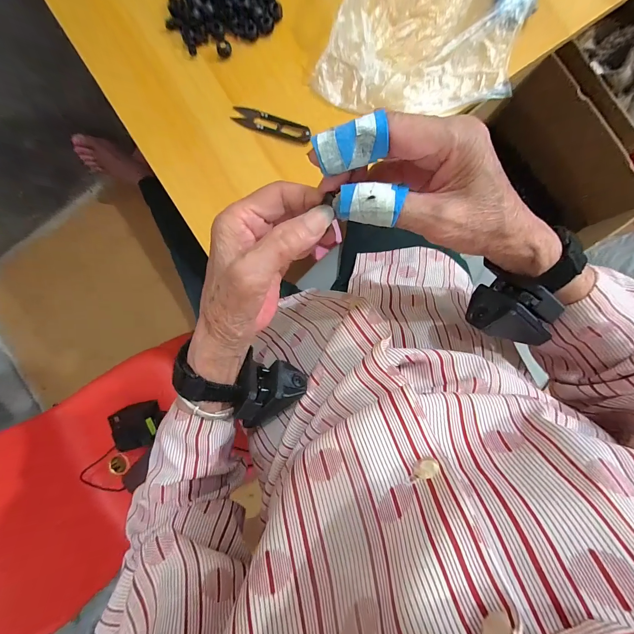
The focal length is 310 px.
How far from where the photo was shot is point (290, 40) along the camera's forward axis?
0.38 m

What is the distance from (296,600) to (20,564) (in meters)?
0.61

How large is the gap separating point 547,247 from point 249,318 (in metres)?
0.19

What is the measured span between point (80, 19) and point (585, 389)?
0.69 metres

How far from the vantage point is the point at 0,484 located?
1.576 ft

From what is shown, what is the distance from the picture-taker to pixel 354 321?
10.50 inches

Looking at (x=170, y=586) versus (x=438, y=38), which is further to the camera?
(x=438, y=38)

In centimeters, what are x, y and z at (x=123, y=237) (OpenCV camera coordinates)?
(-62.9, -25.9, 100.5)

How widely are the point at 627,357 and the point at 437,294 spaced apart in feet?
0.49

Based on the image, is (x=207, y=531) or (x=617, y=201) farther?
(x=617, y=201)

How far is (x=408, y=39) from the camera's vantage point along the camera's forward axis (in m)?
0.36

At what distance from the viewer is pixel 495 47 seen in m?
0.34

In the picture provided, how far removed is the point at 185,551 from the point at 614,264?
887mm

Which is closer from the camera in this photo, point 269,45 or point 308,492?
point 308,492

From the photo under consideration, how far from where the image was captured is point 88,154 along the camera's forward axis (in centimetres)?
75.9

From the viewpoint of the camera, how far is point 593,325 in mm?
225

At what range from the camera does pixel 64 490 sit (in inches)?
21.62

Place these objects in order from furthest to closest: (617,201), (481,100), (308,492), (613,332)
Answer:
(617,201)
(481,100)
(613,332)
(308,492)

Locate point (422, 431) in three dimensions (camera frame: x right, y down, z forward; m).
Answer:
(0.065, 0.071, 0.191)

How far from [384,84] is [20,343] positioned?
3.774 feet

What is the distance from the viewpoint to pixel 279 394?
230 millimetres

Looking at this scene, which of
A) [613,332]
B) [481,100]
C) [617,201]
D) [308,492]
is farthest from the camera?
[617,201]

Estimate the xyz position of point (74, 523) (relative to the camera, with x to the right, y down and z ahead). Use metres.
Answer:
(-0.433, 0.369, 0.551)
